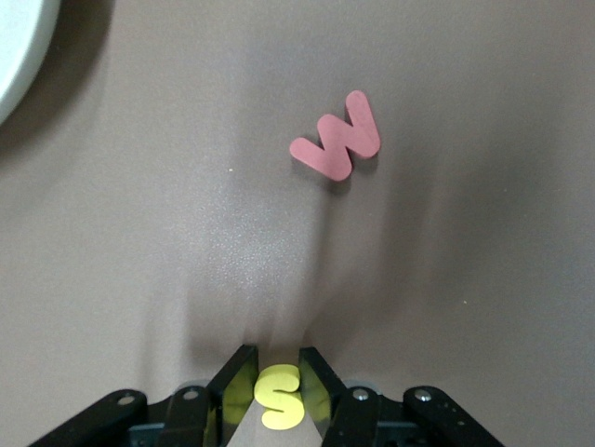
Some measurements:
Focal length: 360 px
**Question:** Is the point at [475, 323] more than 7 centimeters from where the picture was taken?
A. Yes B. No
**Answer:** A. Yes

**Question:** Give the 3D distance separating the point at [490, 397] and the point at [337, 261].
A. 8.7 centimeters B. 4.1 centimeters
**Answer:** A. 8.7 centimeters

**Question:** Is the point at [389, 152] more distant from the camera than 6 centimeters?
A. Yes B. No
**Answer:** A. Yes

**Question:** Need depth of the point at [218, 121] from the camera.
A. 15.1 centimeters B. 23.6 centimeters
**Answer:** A. 15.1 centimeters

